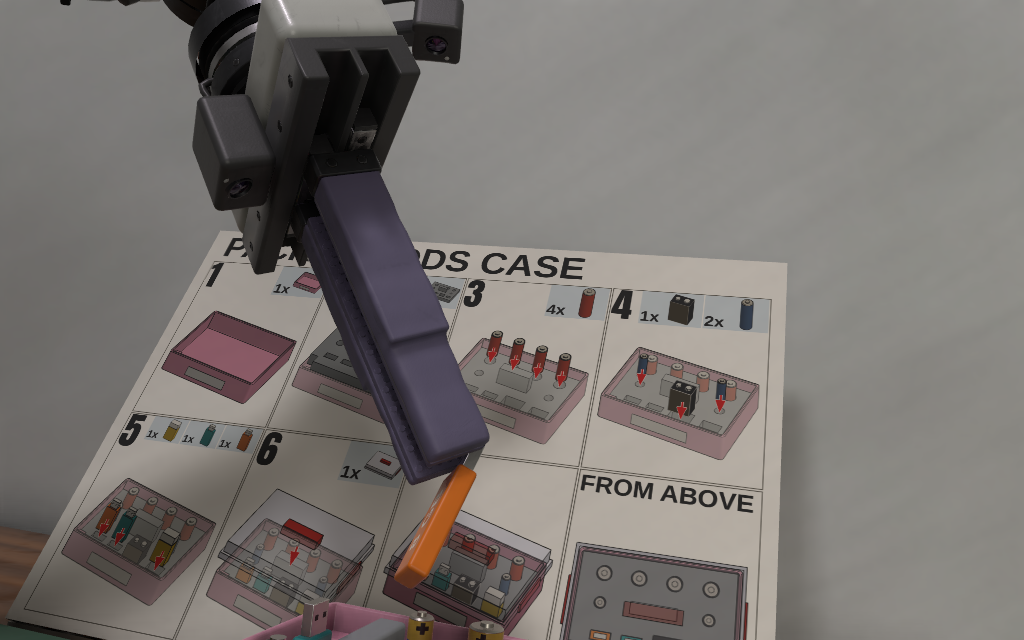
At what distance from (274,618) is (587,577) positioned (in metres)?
0.171

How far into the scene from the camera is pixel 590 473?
465mm

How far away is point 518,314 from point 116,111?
47.4 centimetres

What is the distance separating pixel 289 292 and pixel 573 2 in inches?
12.68

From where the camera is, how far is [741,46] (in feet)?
2.030

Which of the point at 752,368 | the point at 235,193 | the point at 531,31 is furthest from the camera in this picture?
the point at 531,31

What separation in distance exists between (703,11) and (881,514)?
1.279ft

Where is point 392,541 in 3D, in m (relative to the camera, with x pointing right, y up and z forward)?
(-0.067, -0.124, 0.460)

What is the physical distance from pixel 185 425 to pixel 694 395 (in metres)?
0.323

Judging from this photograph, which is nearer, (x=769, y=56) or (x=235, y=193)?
(x=235, y=193)

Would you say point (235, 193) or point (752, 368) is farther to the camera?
point (752, 368)

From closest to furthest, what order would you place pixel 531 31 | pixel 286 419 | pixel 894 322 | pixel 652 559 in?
1. pixel 652 559
2. pixel 286 419
3. pixel 894 322
4. pixel 531 31

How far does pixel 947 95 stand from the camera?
1.892ft

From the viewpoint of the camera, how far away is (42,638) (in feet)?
1.403

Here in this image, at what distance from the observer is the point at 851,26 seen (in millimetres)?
599

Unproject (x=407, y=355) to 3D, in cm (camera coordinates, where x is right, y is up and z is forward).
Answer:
(-3.8, -1.3, 30.0)

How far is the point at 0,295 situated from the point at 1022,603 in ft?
2.865

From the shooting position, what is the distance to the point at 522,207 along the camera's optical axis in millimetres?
649

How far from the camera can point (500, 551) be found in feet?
1.463

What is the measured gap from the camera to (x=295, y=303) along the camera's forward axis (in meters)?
0.579

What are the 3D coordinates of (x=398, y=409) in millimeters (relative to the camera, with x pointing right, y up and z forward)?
(-43, -34, 315)

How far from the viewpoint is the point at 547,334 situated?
1.732 ft

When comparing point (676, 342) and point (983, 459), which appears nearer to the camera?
point (676, 342)
